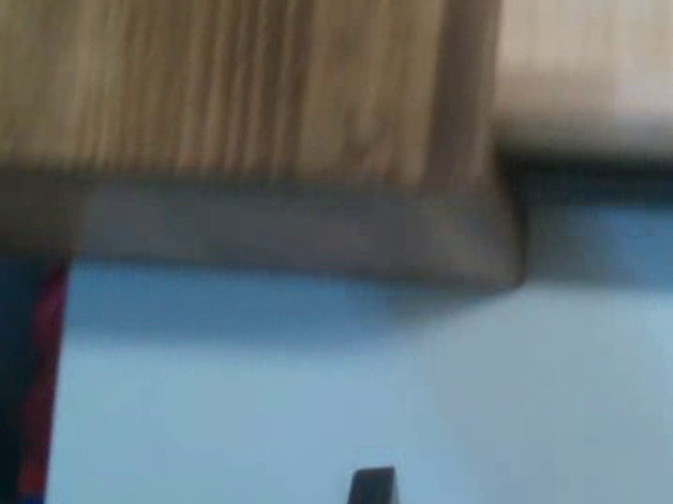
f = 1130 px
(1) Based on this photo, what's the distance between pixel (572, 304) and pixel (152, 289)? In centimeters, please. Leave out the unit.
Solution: 15.9
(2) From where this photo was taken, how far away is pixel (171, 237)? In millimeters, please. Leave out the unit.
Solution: 362
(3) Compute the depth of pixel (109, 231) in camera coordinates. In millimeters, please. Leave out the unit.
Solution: 365
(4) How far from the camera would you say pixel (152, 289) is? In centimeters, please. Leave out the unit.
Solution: 43.9
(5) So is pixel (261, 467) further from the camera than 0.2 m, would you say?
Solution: yes
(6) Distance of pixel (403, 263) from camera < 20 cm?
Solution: no
